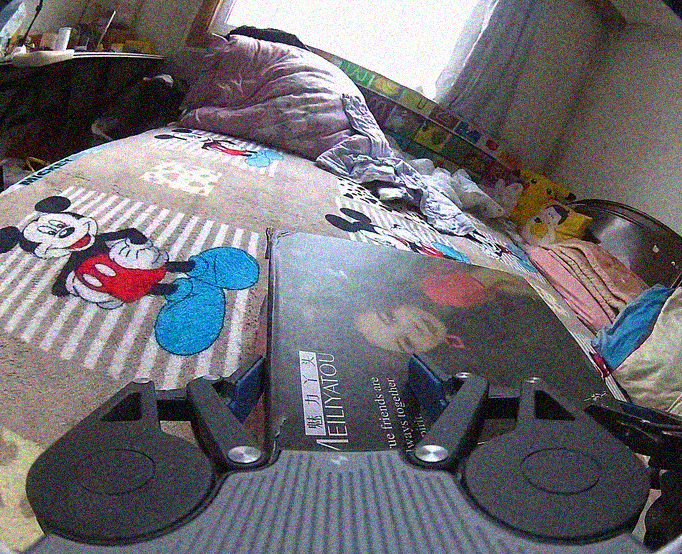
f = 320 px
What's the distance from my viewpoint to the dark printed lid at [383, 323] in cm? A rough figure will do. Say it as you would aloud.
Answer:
Seventeen centimetres
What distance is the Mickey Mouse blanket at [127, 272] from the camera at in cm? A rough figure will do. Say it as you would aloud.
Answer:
Twenty-eight centimetres
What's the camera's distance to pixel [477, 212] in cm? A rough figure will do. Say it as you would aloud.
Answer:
One hundred thirty-seven centimetres
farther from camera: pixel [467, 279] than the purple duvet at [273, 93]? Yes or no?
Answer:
No
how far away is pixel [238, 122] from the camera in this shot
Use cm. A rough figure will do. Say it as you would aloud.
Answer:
Eighty-five centimetres
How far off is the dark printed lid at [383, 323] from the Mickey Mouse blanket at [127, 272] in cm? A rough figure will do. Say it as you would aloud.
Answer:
Twenty-seven centimetres
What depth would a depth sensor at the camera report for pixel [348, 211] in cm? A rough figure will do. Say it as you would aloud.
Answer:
Sixty-eight centimetres
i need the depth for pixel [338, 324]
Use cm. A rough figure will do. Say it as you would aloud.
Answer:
Sixteen centimetres
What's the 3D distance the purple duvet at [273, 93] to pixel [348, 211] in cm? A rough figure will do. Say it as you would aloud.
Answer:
Fifty-five centimetres
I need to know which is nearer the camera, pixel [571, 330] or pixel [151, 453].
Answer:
Pixel [151, 453]
